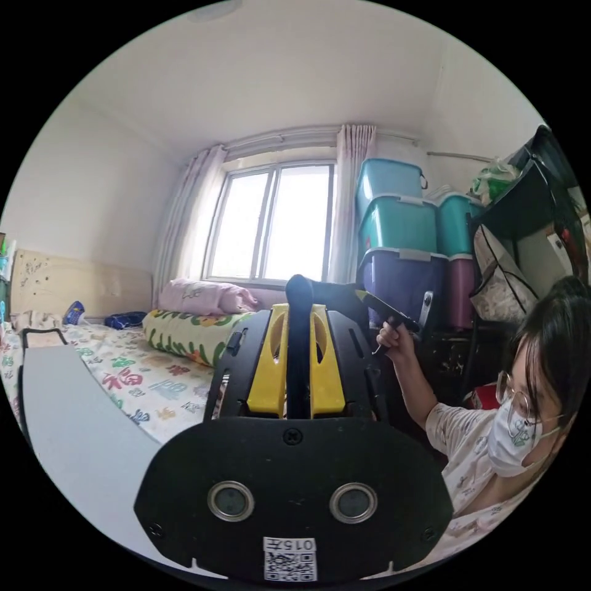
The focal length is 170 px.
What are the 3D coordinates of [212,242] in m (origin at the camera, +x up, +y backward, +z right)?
(0.834, -2.208, -1.230)

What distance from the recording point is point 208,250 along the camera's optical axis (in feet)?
7.174

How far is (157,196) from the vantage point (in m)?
1.828

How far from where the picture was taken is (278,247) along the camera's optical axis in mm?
2013

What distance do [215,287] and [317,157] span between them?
7.128 feet

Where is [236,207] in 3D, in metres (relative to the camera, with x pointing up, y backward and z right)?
(1.353, -2.198, -0.902)

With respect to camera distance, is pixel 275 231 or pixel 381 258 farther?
pixel 275 231

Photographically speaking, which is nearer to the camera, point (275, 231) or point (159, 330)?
point (159, 330)

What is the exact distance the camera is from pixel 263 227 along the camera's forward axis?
2.048 m

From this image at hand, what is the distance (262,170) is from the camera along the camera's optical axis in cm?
212.4

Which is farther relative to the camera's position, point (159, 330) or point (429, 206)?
point (159, 330)

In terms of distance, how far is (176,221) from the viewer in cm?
187.8

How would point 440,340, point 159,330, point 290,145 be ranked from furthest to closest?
point 290,145, point 159,330, point 440,340

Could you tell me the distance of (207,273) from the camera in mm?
2202

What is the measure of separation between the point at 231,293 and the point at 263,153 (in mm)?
2107

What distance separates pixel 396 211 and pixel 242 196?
2.174 m

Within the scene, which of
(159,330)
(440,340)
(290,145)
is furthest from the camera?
(290,145)

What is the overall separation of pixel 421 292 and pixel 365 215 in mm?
685

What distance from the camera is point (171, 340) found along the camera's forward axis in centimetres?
106.0

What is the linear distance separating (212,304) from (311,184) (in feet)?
6.230

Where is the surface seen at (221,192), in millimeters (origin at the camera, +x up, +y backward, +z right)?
(1660, -2197, -1173)

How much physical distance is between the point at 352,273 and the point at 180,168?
3306 millimetres

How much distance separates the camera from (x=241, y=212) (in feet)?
7.115
